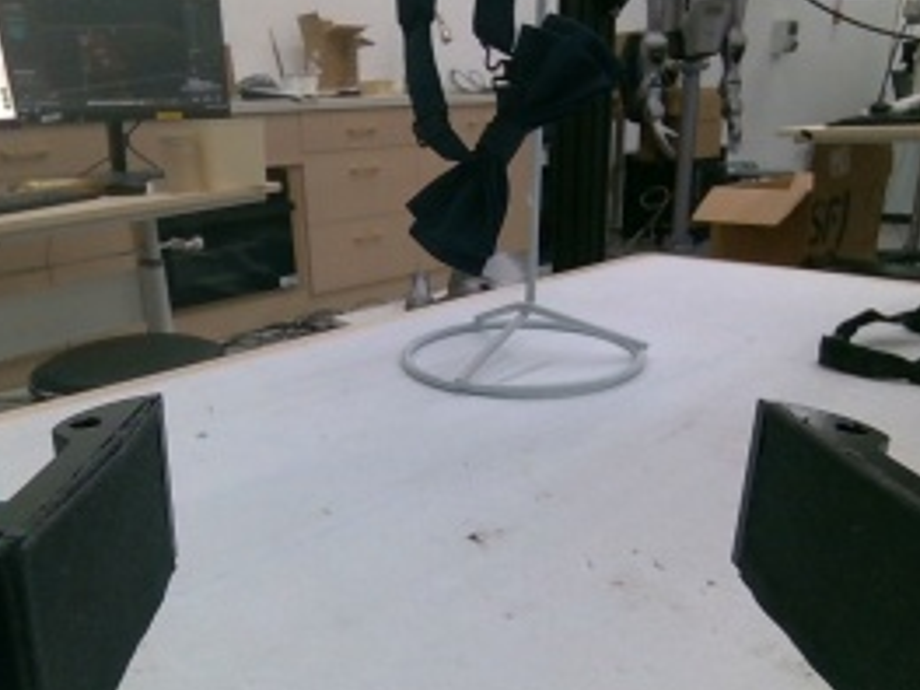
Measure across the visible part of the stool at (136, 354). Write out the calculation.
True size ≈ 27.9 cm
Opposite edges: (30, 381), (197, 339)
Size in the image = sqrt((197 - 30)^2 + (381 - 339)^2) = 172 px
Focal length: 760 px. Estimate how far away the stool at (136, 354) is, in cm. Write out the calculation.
Depth = focal length * true size / size in the image = 760 * 27.9 / 172 = 123.3 cm
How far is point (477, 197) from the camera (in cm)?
35.0
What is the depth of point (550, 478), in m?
0.292
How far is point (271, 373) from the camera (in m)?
0.429
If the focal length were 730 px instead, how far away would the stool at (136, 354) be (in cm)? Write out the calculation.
Depth = focal length * true size / size in the image = 730 * 27.9 / 172 = 118.4 cm
